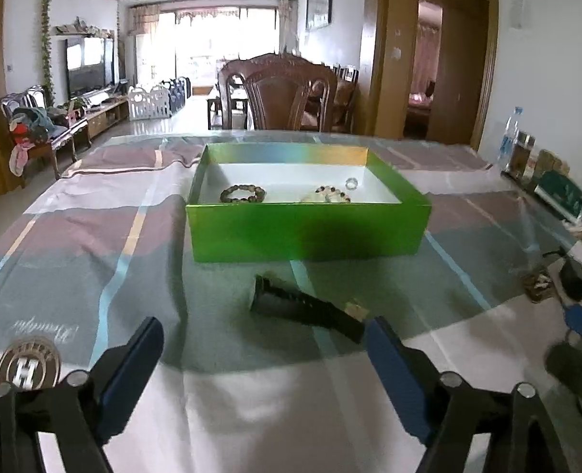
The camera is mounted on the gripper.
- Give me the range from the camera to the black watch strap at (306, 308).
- 24.8 cm
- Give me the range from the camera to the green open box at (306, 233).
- 30.7 cm
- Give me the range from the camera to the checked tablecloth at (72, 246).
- 30.3 cm
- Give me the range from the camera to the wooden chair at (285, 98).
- 101.6 cm
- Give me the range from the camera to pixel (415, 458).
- 15.4 cm
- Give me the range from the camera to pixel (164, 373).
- 19.4 cm
